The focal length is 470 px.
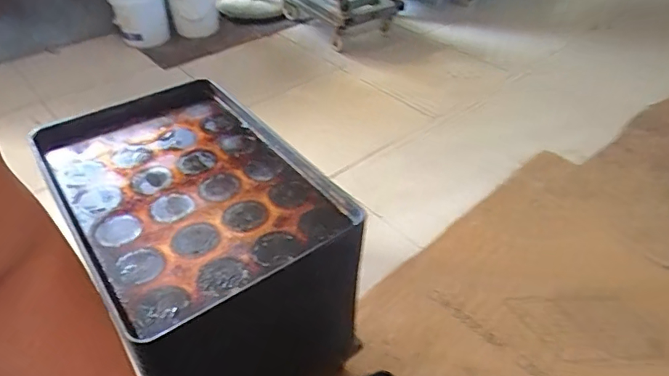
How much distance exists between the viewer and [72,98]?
2236 millimetres

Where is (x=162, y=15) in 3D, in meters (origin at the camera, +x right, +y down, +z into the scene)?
(-0.843, -0.846, 2.307)

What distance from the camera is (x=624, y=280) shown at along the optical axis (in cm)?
132.3

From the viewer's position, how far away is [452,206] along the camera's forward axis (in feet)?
5.17

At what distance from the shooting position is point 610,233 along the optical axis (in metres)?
1.48

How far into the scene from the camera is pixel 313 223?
0.79 metres

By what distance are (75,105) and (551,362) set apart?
2.24 m

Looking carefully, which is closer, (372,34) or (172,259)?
(172,259)

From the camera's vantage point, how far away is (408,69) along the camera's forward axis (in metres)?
2.30

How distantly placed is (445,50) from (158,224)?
6.225ft

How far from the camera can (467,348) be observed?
1.18 meters

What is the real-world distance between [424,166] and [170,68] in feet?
4.28

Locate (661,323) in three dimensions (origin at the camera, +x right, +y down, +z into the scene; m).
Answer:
(0.848, 0.352, 1.222)

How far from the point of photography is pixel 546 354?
117.3 cm

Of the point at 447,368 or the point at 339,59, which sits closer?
the point at 447,368

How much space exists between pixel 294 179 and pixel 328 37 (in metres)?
1.68

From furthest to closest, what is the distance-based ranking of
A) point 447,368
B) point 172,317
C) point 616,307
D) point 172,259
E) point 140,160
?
point 616,307, point 447,368, point 140,160, point 172,259, point 172,317

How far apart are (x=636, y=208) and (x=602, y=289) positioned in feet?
1.47

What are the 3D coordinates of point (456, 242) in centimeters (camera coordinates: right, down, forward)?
(38.4, 17.1, 148.0)

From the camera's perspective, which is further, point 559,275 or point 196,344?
point 559,275

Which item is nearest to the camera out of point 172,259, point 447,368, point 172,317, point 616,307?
point 172,317

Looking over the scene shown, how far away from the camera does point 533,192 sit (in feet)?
5.51

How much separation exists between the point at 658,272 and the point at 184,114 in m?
1.36
